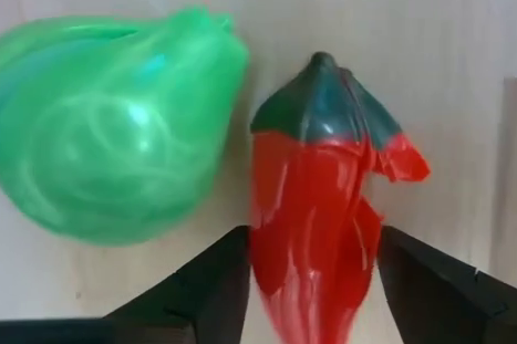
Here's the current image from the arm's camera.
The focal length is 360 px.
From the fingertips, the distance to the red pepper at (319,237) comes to 2.1 cm.
